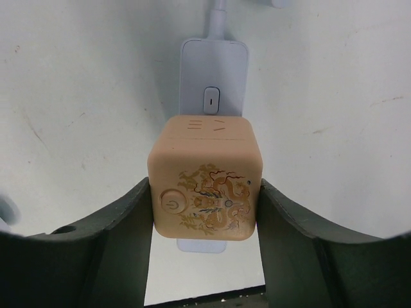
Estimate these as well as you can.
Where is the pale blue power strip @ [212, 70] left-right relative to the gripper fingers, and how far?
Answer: 0.4cm right
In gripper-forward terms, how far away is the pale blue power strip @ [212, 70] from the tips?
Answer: About 7.9cm
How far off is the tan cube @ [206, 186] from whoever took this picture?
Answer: About 12.1cm
